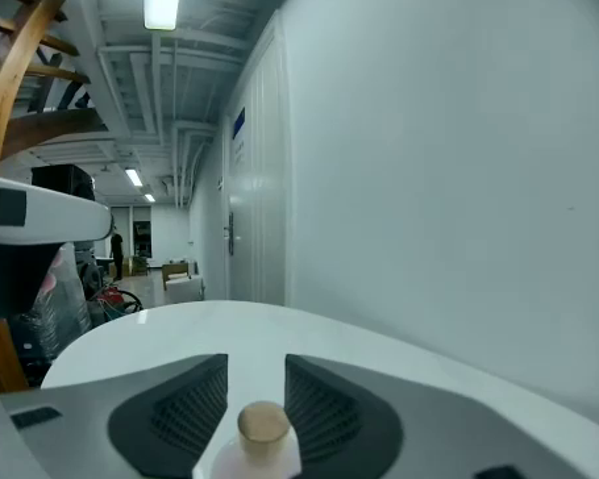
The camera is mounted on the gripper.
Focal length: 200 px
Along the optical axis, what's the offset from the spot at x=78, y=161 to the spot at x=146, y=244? 1.47 m more distance.
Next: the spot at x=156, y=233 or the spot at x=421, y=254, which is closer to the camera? the spot at x=421, y=254
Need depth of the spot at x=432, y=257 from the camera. Close to 0.33 m.
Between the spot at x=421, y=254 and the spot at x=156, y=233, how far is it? Around 4.42 m, point to point.
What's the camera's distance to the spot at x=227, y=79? Close to 1.43 m.
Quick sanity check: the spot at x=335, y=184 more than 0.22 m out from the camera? Yep.
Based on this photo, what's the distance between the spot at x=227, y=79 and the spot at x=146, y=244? About 3.55 m.
